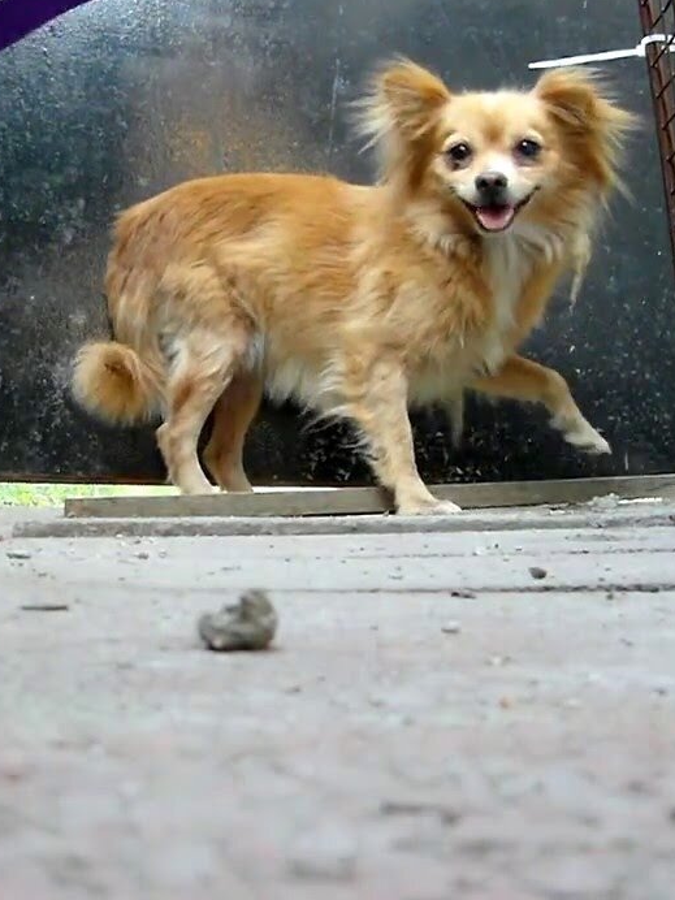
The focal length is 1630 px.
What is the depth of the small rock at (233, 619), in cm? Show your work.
Edge pixels: (197, 620), (278, 620)
Actual size ≈ 2.0 cm
Size in pixels = 278 - 197 = 81 px
Distance = focal length · actual size / size in pixels = 1630 · 2.0 / 81 = 40.2 cm
